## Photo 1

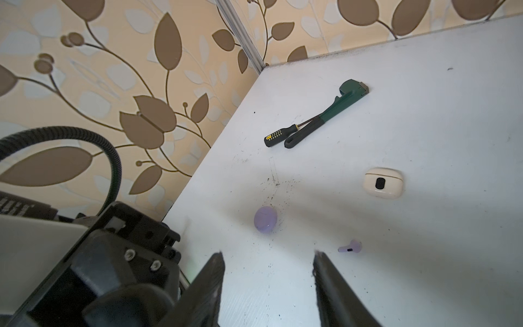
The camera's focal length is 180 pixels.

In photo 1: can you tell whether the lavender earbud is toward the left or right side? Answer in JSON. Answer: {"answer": "right"}
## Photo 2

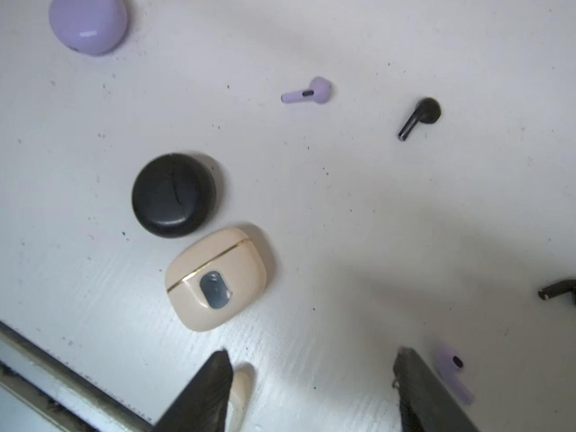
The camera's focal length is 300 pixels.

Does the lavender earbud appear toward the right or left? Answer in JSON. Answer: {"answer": "right"}
